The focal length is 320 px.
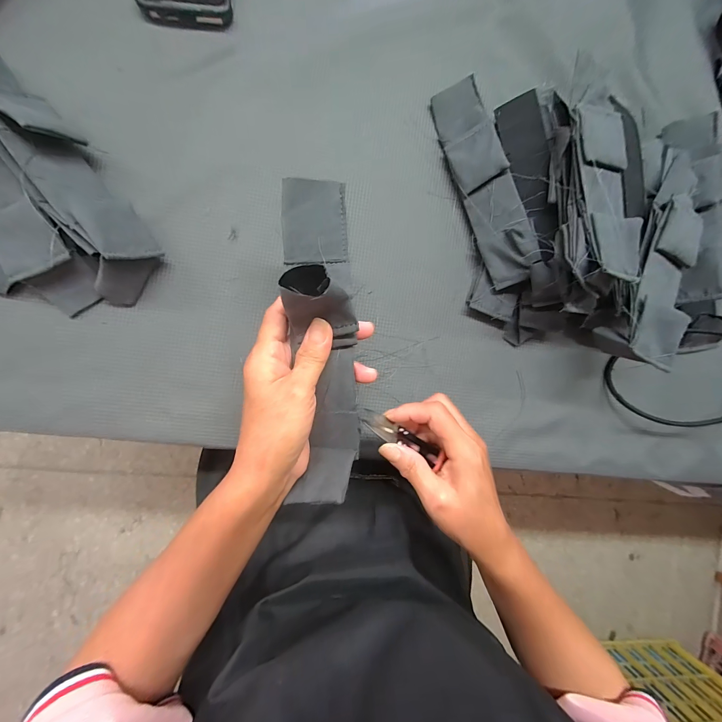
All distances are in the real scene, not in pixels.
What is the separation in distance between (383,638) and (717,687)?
200.8 centimetres

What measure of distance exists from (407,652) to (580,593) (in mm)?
1640

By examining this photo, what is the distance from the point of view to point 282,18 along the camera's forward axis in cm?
29.4

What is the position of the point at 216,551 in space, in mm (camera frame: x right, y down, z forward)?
(-89, 117, 195)

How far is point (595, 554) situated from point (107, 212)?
6.094 ft

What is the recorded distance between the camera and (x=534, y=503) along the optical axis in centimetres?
127.8

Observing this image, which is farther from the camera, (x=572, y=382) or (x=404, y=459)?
(x=572, y=382)

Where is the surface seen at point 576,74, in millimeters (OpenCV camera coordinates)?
(187, -250, 276)

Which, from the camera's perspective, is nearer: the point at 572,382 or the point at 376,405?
the point at 376,405

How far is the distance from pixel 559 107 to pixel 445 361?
246 millimetres

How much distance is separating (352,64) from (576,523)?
5.436 ft

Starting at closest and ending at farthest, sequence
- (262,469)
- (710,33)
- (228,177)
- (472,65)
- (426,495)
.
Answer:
(262,469)
(426,495)
(228,177)
(472,65)
(710,33)

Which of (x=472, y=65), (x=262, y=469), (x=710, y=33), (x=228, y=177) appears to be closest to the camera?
(x=262, y=469)

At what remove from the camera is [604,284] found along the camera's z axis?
0.853 feet

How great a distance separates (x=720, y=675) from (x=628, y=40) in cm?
222.0

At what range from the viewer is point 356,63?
1.029ft

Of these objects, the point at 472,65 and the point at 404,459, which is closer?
the point at 404,459

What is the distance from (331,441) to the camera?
240 mm

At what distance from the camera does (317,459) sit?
234 mm

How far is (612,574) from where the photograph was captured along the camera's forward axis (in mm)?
1355

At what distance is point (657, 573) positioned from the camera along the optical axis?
137.8 centimetres

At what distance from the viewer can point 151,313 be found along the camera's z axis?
284mm

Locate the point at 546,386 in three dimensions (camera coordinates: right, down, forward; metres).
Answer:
(0.202, 0.028, 0.345)
